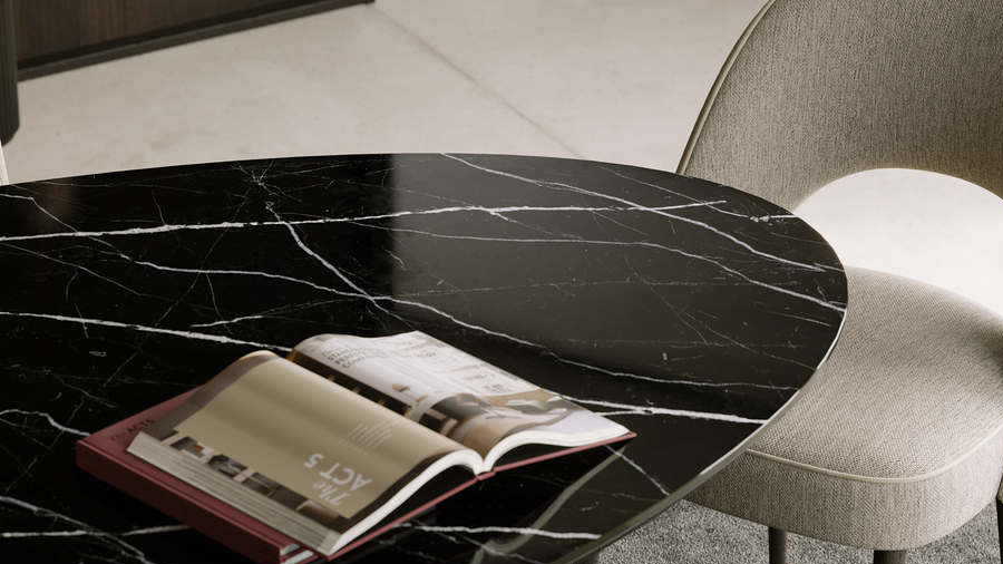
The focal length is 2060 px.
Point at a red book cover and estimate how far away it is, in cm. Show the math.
Pixel: (204, 505)
Edge pixels: (75, 451), (549, 455)
Apparent size = √((549 − 75)² + (455 − 451)²) = 474 px
Physical size ≈ 42.5 cm
Distance = focal length × physical size ÷ apparent size = 2060 × 42.5 ÷ 474 = 184.7 cm
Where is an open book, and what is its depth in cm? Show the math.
Pixel: (360, 433)
Edge pixels: (127, 450), (624, 428)
Apparent size = √((624 − 127)² + (450 − 428)²) = 497 px
Physical size ≈ 45.8 cm
Distance = focal length × physical size ÷ apparent size = 2060 × 45.8 ÷ 497 = 189.8 cm
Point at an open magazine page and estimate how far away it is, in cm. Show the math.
Pixel: (458, 394)
Edge pixels: (303, 341), (617, 437)
Apparent size = √((617 − 303)² + (437 − 341)²) = 328 px
Physical size ≈ 31.6 cm
Distance = focal length × physical size ÷ apparent size = 2060 × 31.6 ÷ 328 = 198.5 cm
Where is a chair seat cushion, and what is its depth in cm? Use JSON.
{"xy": [888, 423], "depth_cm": 241.7}
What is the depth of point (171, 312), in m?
2.158
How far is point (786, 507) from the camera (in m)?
2.389
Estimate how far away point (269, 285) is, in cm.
222.2
